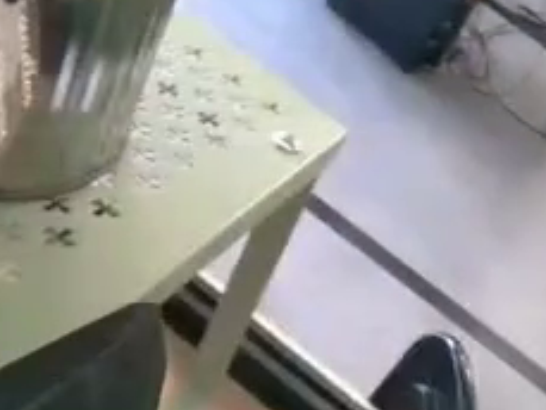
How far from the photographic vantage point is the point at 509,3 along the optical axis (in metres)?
2.939

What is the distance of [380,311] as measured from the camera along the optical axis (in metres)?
1.762

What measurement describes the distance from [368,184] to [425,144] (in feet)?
1.337

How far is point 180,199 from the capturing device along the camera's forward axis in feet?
0.666

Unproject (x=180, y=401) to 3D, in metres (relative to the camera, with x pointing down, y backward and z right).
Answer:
(0.084, -0.339, -0.038)

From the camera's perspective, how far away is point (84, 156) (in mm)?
188

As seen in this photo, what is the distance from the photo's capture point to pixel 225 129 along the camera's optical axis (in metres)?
0.235

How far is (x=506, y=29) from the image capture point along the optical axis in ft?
10.063

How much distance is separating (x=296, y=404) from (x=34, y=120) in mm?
224

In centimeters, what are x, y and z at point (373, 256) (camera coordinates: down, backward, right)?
(12.7, -191.2, 25.4)

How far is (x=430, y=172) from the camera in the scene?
2318mm

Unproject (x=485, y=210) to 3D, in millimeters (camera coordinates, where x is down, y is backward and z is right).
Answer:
(18, -2285, 647)

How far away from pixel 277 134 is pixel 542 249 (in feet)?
7.150

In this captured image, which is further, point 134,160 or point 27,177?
point 134,160

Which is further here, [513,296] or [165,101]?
[513,296]

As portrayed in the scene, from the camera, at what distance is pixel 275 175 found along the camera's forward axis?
0.229 meters

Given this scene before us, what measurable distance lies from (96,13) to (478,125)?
2.665m

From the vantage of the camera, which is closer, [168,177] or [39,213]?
[39,213]

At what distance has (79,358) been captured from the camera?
0.289 ft

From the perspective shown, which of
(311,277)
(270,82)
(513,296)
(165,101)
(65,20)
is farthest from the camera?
(513,296)

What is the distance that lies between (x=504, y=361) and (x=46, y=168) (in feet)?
5.824

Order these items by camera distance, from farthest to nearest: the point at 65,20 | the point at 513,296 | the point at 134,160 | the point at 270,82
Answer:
1. the point at 513,296
2. the point at 270,82
3. the point at 134,160
4. the point at 65,20

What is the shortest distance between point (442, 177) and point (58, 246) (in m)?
2.230
